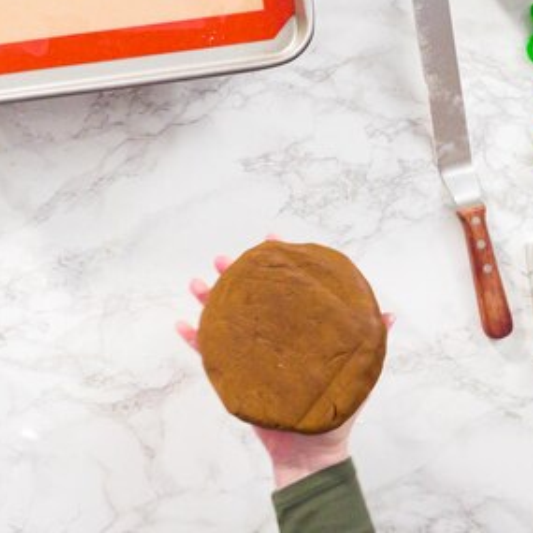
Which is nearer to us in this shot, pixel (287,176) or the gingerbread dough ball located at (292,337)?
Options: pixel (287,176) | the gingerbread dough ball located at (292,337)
the gingerbread dough ball located at (292,337)
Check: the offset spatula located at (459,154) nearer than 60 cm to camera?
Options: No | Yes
No
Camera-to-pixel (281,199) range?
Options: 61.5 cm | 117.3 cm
117.3 cm
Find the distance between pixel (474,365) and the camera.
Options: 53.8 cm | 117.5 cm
117.5 cm
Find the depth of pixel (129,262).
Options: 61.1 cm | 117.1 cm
117.1 cm
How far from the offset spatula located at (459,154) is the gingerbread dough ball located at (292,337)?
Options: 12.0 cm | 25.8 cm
25.8 cm
